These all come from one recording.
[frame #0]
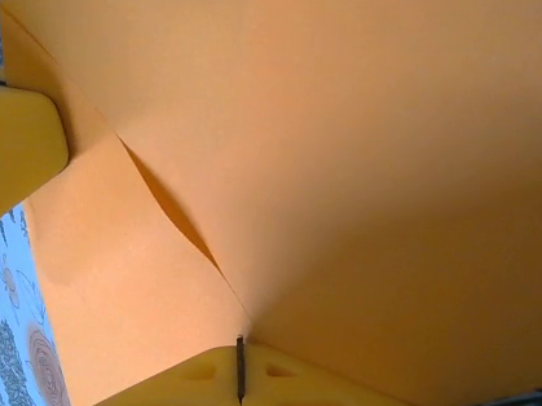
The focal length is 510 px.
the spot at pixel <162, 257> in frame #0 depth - 10.2 centimeters
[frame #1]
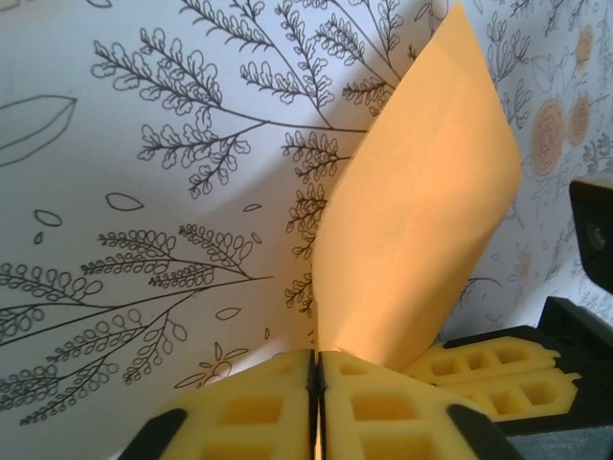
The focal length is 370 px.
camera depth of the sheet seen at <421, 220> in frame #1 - 13.0 centimeters
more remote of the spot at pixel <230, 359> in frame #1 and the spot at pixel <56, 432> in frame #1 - the spot at pixel <230, 359> in frame #1
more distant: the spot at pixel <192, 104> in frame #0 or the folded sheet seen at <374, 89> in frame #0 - the spot at pixel <192, 104> in frame #0
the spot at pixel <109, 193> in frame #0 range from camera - 10.8 centimeters
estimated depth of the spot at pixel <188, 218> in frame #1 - 8.4 centimeters
